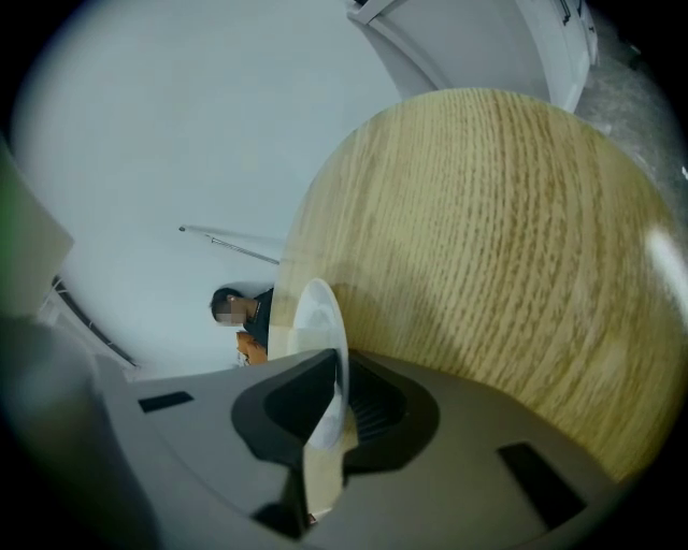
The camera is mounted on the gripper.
Which has the lower depth value, the spot at pixel (371, 293) or the spot at pixel (382, 365)? Answer: The spot at pixel (382, 365).
Please verify whether the lens is less than 200 mm from the spot at pixel (299, 286). (yes/no) Answer: No.
How far back from the spot at pixel (425, 333) is the spot at pixel (384, 352) along the optical axis? Answer: 23 mm.
